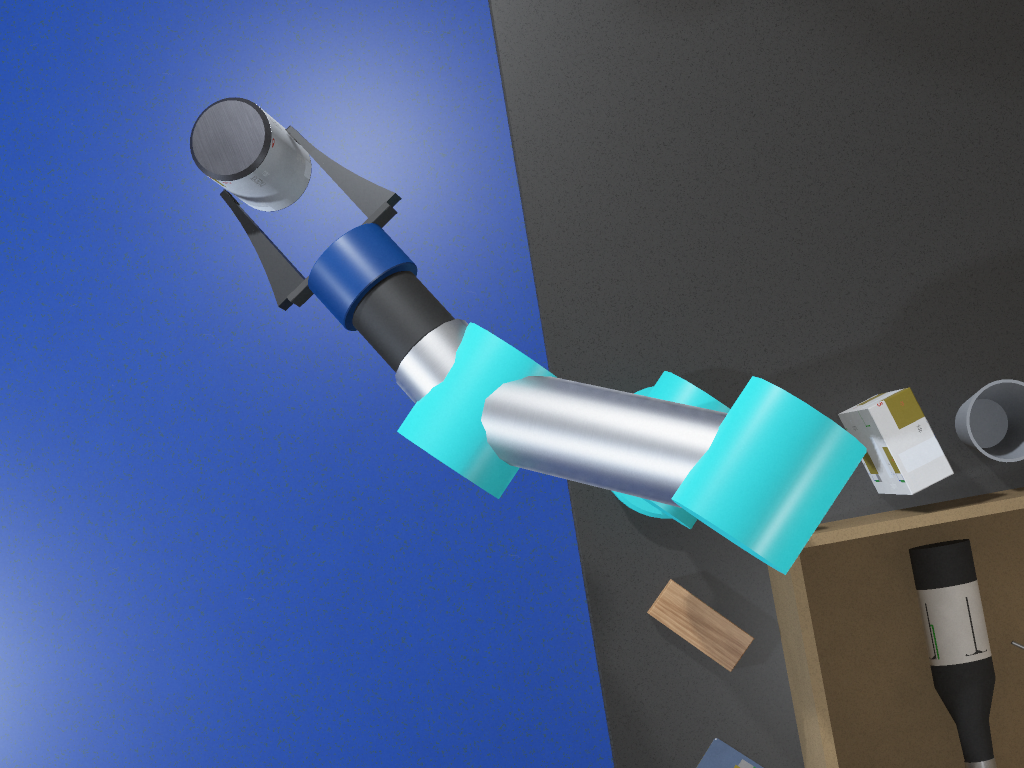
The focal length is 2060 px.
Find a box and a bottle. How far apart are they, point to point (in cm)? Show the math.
Box: pixel (897, 443), depth ≈ 189.8 cm
Bottle: pixel (957, 642), depth ≈ 200.0 cm
Difference in the image plane ≈ 21.1 cm
Depth difference = 200.0 − 189.8 = 10.2 cm
Straight-line distance = √(difference in the image plane² + depth difference²) = √(21.1² + 10.2²) = 23.4 cm
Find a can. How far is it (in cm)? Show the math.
Position in the image: (250, 154)
Edges: (224, 186), (277, 122)
Apparent span = √((277 − 224)² + (186 − 122)²) = 83 px
Actual span ≈ 7.1 cm
Depth = focal length × actual span ÷ apparent span = 2060 × 7.1 ÷ 83 = 176.2 cm
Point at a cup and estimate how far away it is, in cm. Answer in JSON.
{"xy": [994, 421], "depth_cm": 206.9}
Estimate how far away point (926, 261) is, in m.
2.08
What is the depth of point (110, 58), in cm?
302.3
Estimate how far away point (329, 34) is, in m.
3.03
